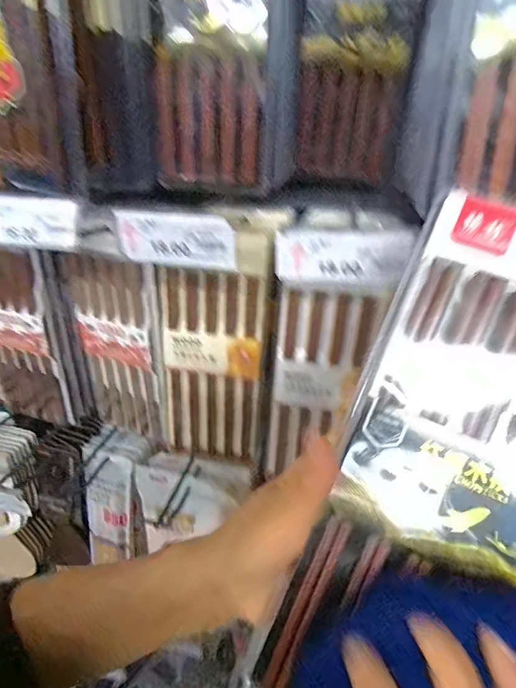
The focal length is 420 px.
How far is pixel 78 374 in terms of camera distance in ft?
1.971

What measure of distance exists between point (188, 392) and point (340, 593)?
33.5cm

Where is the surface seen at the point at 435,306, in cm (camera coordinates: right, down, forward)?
(9.2, -1.9, 22.4)

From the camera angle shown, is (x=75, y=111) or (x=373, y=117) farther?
(x=373, y=117)

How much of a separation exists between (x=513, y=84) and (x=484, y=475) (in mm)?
264

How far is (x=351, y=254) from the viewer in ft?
1.050

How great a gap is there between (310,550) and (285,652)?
0.183 feet

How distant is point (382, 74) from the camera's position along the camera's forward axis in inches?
18.21

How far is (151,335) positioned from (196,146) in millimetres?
208

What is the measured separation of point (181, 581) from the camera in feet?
0.836

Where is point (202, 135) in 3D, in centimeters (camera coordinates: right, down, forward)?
(-5.5, -20.4, 42.3)

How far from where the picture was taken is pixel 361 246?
0.315 metres

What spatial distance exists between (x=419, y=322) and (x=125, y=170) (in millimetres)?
354

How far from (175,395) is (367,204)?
329 mm

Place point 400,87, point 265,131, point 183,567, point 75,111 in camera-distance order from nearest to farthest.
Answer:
point 183,567, point 75,111, point 265,131, point 400,87

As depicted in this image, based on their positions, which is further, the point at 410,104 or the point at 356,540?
the point at 410,104

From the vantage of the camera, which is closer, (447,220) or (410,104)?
(447,220)

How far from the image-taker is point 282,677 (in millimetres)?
221

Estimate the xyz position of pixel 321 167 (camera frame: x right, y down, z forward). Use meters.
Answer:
(0.073, -0.207, 0.506)

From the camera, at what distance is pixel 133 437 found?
26.29 inches

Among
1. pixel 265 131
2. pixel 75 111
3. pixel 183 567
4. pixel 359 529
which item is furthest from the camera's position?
pixel 265 131

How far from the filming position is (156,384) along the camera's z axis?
0.528m

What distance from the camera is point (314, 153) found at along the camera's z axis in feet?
1.643
